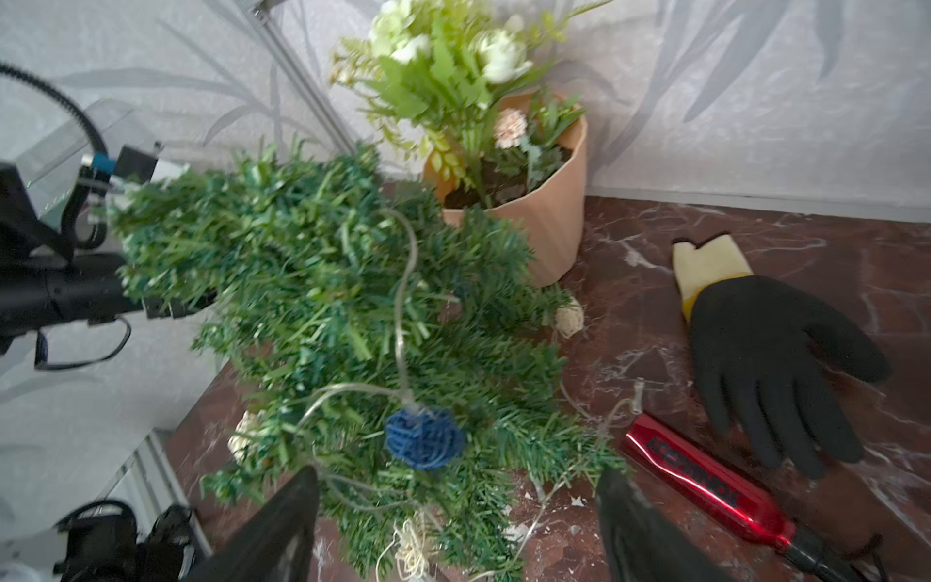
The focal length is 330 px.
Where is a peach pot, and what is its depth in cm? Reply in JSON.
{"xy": [548, 211], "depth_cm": 34.8}
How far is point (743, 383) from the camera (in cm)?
30.7
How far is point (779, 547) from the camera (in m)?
0.25
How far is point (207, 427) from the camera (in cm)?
61.7
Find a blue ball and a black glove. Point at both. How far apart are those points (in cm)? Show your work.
Blue ball: pixel (425, 437), depth ~ 12.5 cm
Black glove: pixel (758, 320), depth ~ 32.5 cm
Difference across the image ~ 31.5 cm
Depth difference = 32.5 - 12.5 = 20.0 cm
Distance = sqrt(difference across the image**2 + depth difference**2) = sqrt(31.5**2 + 20.0**2) = 37.3 cm
